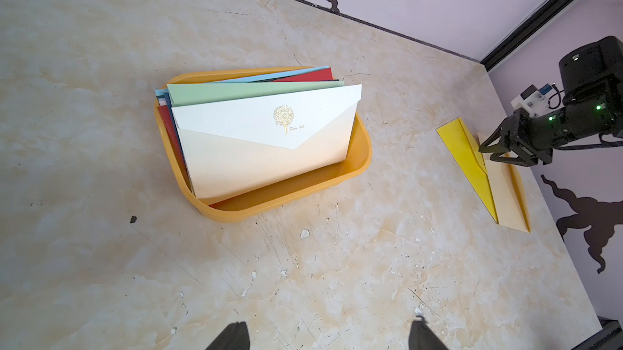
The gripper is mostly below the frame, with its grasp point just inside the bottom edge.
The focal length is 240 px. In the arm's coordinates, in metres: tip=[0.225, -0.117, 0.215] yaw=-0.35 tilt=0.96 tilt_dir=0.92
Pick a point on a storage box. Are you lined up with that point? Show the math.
Storage box: at (285, 201)
Where the gripper would land if lowered straight down: (250, 323)
Gap right in the image: about 0.015 m
Gap up in the image: about 0.116 m
Image right, in the arm's axes = (cos(yaw), sin(yaw)) = (cos(-0.35), sin(-0.35)) = (0.939, -0.343)
Image up, in the arm's axes = (-sin(yaw), cos(yaw)) = (0.343, 0.939)
Move = gap right * image right + gap up * image up = 0.015 * (0.939, -0.343) + 0.116 * (0.343, 0.939) = (0.054, 0.104) m
New position = tip + move = (0.225, -0.117) + (0.054, 0.104) = (0.279, -0.013) m
Distance to move = sqrt(0.054^2 + 0.104^2) = 0.117 m
Lined up (within 0.02 m)? 0.117 >= 0.02, so no
